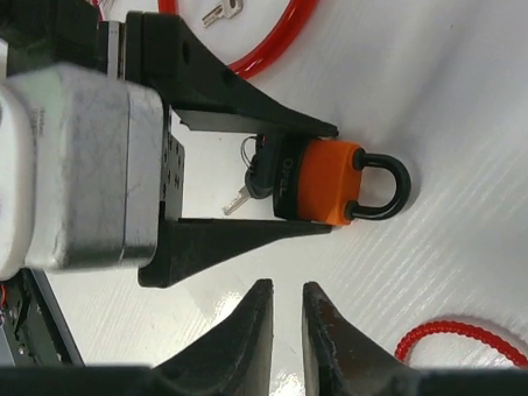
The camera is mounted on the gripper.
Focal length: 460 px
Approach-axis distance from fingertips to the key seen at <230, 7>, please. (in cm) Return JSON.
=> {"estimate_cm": 22.5}
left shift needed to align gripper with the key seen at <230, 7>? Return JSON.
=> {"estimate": true}
